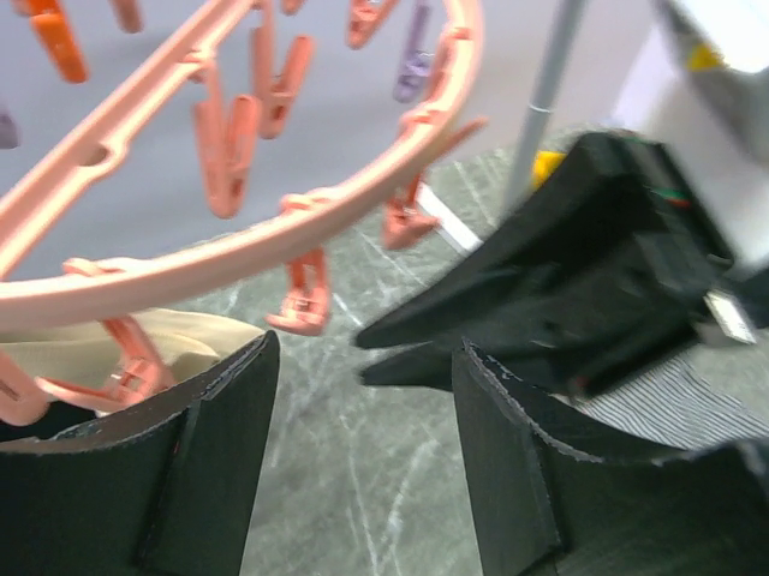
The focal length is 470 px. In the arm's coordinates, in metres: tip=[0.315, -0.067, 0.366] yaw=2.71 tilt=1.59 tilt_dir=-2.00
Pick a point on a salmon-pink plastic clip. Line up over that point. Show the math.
Salmon-pink plastic clip: at (139, 377)
Spot straight below the gripper: (353, 565)
Gap right in the picture ~ -0.076 m
Gap up in the picture ~ -0.004 m
Picture right, in the arm's axes = (cos(yaw), sin(yaw)) = (cos(2.71), sin(2.71)) = (-0.908, 0.418)
Picture up, in the arm's axes = (-sin(yaw), cos(yaw)) = (-0.418, -0.908)
Move = gap right * picture right + gap up * picture up = -0.076 * (-0.908, 0.418) + (-0.004) * (-0.418, -0.908) = (0.071, -0.028) m
Goal = tip + move = (0.315, -0.067) + (0.071, -0.028) = (0.386, -0.095) m
Distance to move = sqrt(0.071**2 + (-0.028)**2) = 0.076 m
Lined up already (within 0.02 m)? 0.076 >= 0.02, so no
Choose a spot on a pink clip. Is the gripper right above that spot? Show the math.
Pink clip: at (305, 311)
Spot straight below the gripper: (353, 565)
Gap right in the picture ~ -0.023 m
Gap up in the picture ~ 0.029 m
Picture right, in the arm's axes = (cos(yaw), sin(yaw)) = (cos(2.71), sin(2.71)) = (-0.908, 0.418)
Picture up, in the arm's axes = (-sin(yaw), cos(yaw)) = (-0.418, -0.908)
Move = gap right * picture right + gap up * picture up = -0.023 * (-0.908, 0.418) + 0.029 * (-0.418, -0.908) = (0.009, -0.036) m
Goal = tip + move = (0.315, -0.067) + (0.009, -0.036) = (0.324, -0.103) m
Distance to move = sqrt(0.009**2 + (-0.036)**2) = 0.037 m
Lined up (within 0.02 m)? 0.037 >= 0.02, so no
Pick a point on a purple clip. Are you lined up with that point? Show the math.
Purple clip: at (415, 65)
Spot straight below the gripper: (353, 565)
Gap right in the picture ~ 0.021 m
Gap up in the picture ~ 0.201 m
Picture right, in the arm's axes = (cos(yaw), sin(yaw)) = (cos(2.71), sin(2.71)) = (-0.908, 0.418)
Picture up, in the arm's axes = (-sin(yaw), cos(yaw)) = (-0.418, -0.908)
Move = gap right * picture right + gap up * picture up = 0.021 * (-0.908, 0.418) + 0.201 * (-0.418, -0.908) = (-0.103, -0.174) m
Goal = tip + move = (0.315, -0.067) + (-0.103, -0.174) = (0.212, -0.241) m
Distance to move = sqrt((-0.103)**2 + (-0.174)**2) = 0.202 m
Lined up (within 0.02 m)? 0.202 >= 0.02, so no
